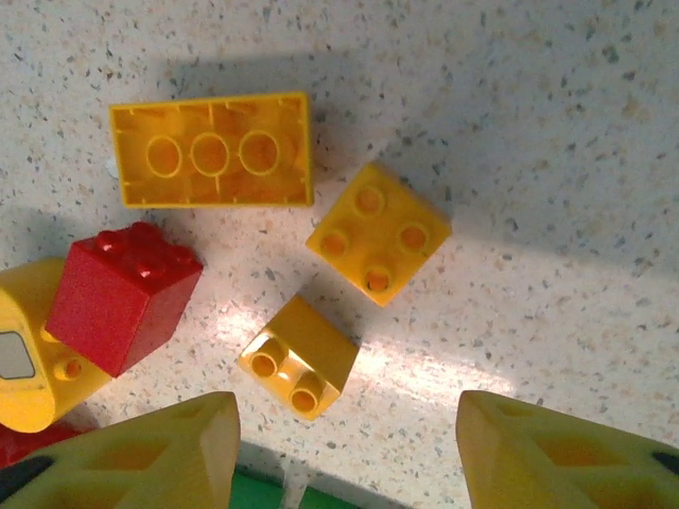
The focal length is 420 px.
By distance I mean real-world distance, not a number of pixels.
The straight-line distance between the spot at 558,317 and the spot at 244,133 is 0.114 meters.
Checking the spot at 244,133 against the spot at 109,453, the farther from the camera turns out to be the spot at 244,133.
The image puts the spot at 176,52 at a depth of 0.140 meters.
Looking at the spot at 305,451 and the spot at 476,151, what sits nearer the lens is the spot at 476,151.
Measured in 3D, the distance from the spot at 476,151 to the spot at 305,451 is 0.133 meters.
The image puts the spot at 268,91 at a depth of 0.136 meters.
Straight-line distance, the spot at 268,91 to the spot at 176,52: 0.036 meters.
